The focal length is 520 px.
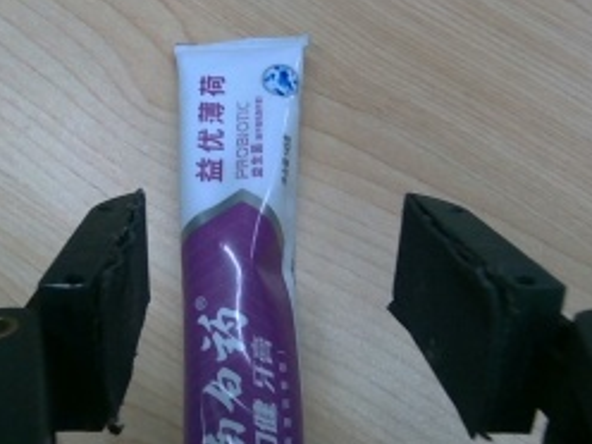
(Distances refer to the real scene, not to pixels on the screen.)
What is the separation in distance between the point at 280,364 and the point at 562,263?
0.329 feet

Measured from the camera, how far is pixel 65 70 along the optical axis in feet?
0.558

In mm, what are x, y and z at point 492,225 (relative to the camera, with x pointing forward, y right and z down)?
(177, 63, 1)

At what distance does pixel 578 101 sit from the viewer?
19.5 cm

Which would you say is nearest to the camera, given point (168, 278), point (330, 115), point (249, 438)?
point (249, 438)

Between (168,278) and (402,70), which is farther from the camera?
(402,70)

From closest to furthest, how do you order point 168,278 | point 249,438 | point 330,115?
point 249,438 → point 168,278 → point 330,115

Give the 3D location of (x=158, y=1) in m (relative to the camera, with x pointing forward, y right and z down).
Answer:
(0.183, -0.051, -0.082)

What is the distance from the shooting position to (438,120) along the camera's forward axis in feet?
0.608

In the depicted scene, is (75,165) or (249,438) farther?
(75,165)

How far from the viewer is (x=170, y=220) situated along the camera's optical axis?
0.529ft

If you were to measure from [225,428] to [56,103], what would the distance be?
118 mm

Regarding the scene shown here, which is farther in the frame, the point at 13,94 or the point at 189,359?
the point at 13,94

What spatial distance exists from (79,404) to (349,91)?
0.143 meters

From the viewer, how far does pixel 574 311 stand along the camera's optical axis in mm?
173

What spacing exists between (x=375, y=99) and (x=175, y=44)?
0.241 feet

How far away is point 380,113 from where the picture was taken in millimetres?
183

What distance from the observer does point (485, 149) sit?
7.27 inches

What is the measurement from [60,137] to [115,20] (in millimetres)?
49

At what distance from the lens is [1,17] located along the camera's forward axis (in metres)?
0.172

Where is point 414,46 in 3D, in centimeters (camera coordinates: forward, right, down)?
(19.3, 4.2, -6.4)

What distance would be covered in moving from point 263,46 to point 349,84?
0.034 meters

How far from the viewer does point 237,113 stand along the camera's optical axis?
0.159 m
